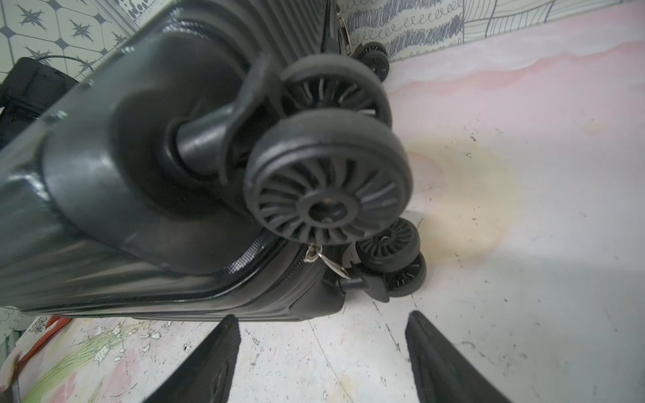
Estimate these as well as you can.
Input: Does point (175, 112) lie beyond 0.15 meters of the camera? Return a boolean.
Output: False
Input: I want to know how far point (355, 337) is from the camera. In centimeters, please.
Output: 20.0 centimeters
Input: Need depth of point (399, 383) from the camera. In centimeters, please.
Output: 17.0 centimeters
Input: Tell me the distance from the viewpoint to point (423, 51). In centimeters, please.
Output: 38.6 centimeters
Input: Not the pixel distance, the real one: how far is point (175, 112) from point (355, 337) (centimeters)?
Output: 20.5 centimeters
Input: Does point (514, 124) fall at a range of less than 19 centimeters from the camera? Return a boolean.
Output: False
